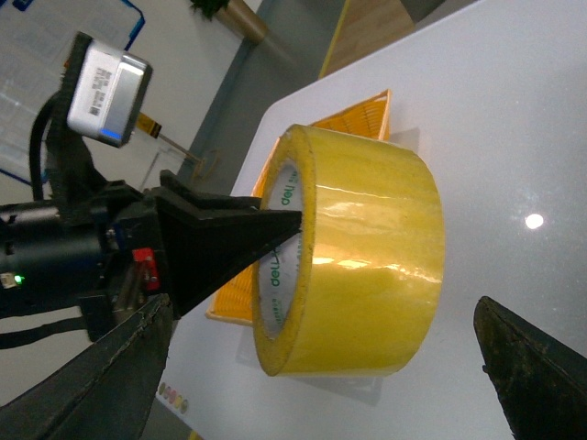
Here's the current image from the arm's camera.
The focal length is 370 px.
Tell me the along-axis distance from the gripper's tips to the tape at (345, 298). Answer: 1.0 cm
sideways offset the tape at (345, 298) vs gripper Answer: right by 0.8 cm
